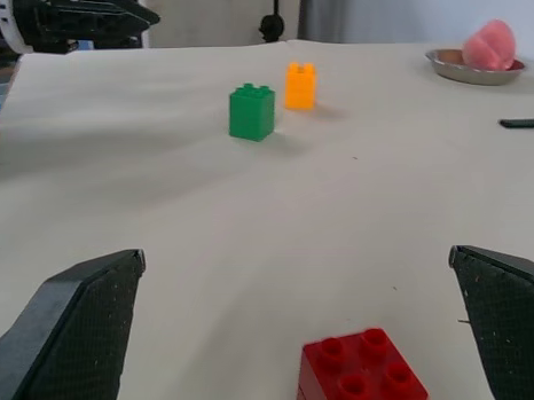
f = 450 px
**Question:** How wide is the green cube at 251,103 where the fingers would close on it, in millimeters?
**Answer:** 41 millimeters

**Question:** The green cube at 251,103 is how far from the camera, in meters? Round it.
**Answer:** 0.39 meters

